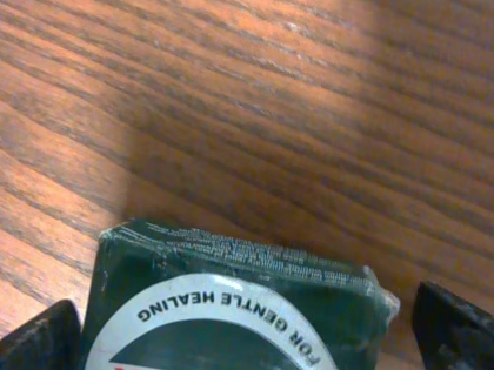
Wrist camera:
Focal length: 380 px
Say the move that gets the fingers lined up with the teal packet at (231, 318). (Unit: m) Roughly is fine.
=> left: 0.00 m; up: 0.02 m
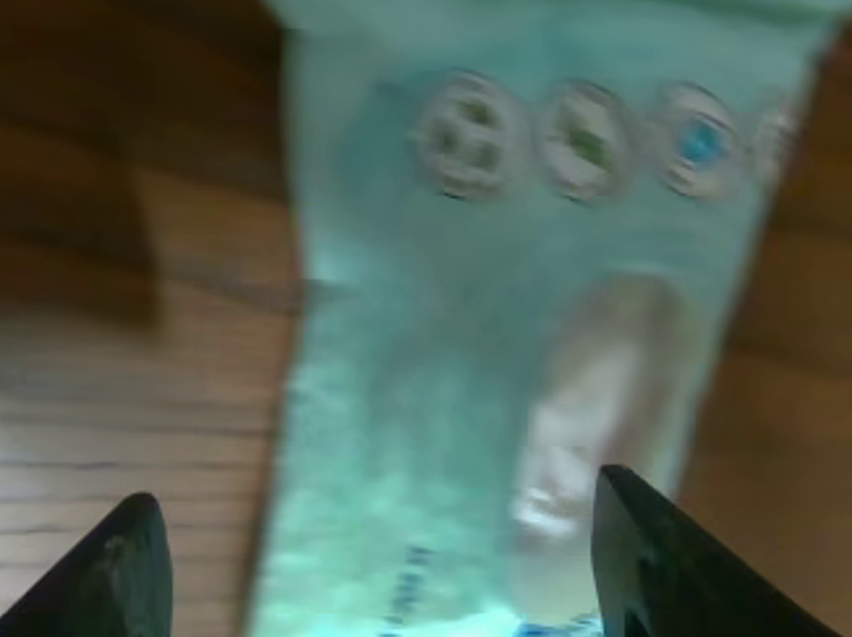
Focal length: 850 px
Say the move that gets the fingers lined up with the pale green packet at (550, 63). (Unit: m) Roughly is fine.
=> right: 0.03 m; up: 0.04 m
